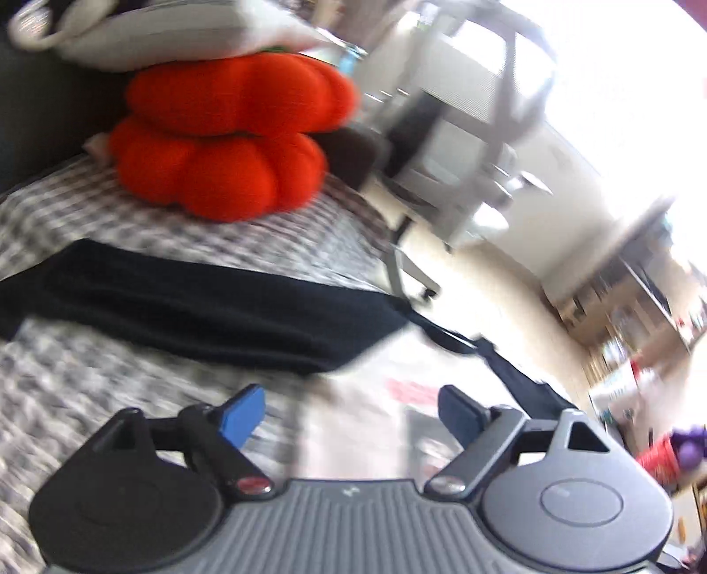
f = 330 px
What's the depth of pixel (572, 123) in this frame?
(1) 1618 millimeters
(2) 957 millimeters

(1) 1618 millimeters

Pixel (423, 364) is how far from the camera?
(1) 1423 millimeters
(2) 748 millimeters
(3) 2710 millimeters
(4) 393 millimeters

(4) 393 millimeters

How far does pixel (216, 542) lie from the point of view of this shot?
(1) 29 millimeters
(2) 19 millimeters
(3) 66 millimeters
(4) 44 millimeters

(4) 44 millimeters

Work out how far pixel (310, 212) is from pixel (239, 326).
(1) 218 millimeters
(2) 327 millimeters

(2) 327 millimeters

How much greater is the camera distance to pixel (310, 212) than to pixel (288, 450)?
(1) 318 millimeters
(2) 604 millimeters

(1) 318 millimeters

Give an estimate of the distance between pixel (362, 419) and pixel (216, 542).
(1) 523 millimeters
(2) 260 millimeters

(2) 260 millimeters

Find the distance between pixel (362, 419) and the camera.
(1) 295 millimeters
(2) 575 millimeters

(1) 295 millimeters

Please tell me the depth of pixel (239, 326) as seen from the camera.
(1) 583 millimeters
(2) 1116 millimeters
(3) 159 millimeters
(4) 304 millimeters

(4) 304 millimeters

